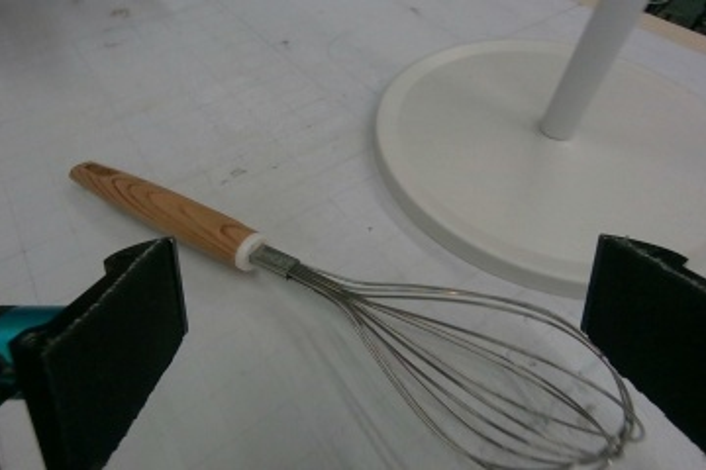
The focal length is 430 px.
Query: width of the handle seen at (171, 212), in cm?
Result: about 1.8 cm
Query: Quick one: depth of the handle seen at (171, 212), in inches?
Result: about 7.6 in
